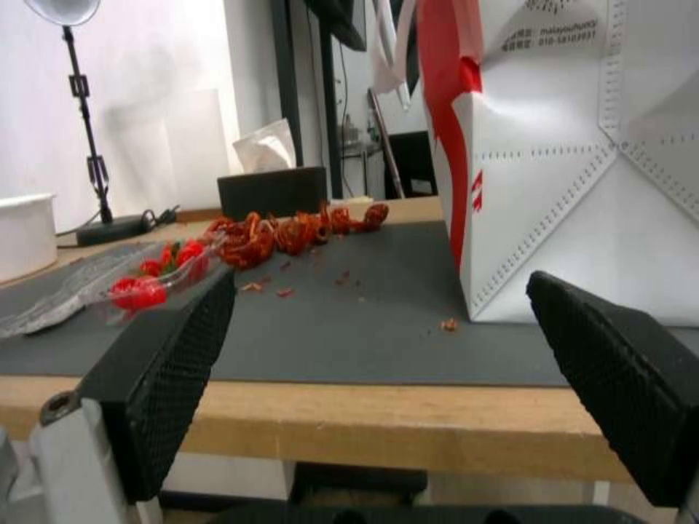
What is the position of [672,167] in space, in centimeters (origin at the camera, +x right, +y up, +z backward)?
(20.1, 4.5, -22.1)

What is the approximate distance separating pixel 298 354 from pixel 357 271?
16.0 cm

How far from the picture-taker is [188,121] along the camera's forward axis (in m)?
0.86

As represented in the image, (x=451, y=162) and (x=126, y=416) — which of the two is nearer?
(x=126, y=416)

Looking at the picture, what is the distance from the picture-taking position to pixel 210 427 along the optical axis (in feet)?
0.72

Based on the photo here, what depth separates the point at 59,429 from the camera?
2.45 inches

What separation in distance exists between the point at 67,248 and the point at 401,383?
0.83 metres

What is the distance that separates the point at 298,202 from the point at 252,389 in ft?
1.89

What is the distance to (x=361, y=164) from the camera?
2.00m

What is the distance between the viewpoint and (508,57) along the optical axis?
235 millimetres

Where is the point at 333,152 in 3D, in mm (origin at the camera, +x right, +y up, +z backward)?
(-70, 342, -1455)

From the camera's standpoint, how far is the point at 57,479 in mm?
58

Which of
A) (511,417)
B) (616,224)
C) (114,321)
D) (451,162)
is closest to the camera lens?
(511,417)

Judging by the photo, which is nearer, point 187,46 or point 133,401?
point 133,401

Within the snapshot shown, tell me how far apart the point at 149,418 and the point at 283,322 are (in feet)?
0.82

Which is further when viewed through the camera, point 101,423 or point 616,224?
point 616,224

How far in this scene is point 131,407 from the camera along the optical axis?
6.8 centimetres

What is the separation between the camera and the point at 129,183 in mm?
969

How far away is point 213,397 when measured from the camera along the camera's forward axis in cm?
23.4

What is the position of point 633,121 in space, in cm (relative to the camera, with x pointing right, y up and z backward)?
(17.9, 6.8, -22.3)

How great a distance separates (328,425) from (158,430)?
5.31 inches

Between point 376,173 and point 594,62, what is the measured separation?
100.54 inches

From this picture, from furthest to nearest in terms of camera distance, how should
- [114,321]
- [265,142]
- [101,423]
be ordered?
[265,142] > [114,321] > [101,423]
